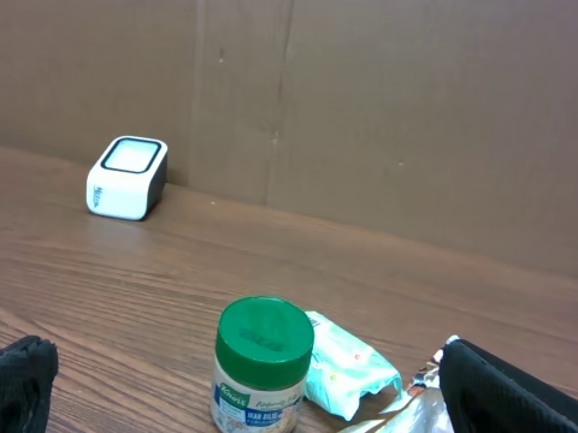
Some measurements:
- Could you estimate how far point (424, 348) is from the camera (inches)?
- 15.5 inches
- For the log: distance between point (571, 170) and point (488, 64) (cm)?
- 18.0 centimetres
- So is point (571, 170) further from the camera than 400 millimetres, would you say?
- yes
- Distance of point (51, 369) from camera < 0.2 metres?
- yes
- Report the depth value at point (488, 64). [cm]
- 51.8 centimetres
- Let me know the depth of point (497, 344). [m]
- 0.420 metres
